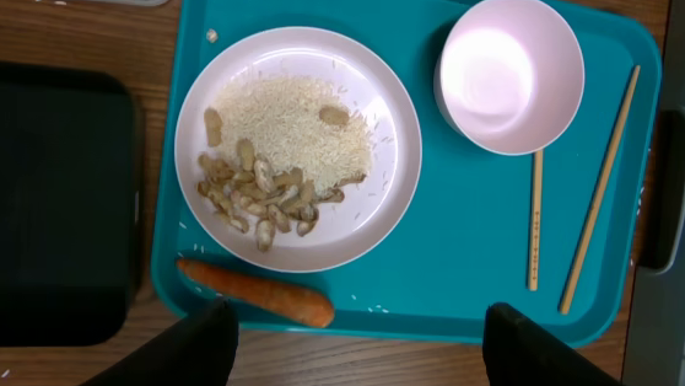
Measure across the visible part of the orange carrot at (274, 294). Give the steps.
Actual span ≈ 12.7 cm
Opposite edges: (179, 259), (333, 316)
Apparent span = √((333 − 179)² + (316 − 259)²) = 164 px
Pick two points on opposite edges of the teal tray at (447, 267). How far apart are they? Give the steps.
Actual span ≈ 41.0 cm
Opposite edges: (167, 123), (640, 184)
Apparent span = √((640 − 167)² + (184 − 123)²) = 477 px
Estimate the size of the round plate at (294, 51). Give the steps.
Actual span ≈ 18.6 cm
Opposite edges: (297, 27), (297, 271)
Apparent span = 271 − 27 = 244 px
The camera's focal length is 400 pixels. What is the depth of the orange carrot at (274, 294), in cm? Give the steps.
Depth = focal length × actual span / apparent span = 400 × 12.7 / 164 = 31.0 cm
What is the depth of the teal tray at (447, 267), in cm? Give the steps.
Depth = focal length × actual span / apparent span = 400 × 41.0 / 477 = 34.4 cm
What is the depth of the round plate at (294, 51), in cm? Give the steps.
Depth = focal length × actual span / apparent span = 400 × 18.6 / 244 = 30.5 cm
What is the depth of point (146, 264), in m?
0.312
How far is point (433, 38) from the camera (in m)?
0.335
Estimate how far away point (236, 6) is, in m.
0.304
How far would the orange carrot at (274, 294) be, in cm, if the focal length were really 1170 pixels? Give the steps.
Depth = focal length × actual span / apparent span = 1170 × 12.7 / 164 = 90.6 cm
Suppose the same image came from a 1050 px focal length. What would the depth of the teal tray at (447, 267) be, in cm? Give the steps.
Depth = focal length × actual span / apparent span = 1050 × 41.0 / 477 = 90.3 cm
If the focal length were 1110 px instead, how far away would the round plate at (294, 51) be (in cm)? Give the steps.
Depth = focal length × actual span / apparent span = 1110 × 18.6 / 244 = 84.6 cm
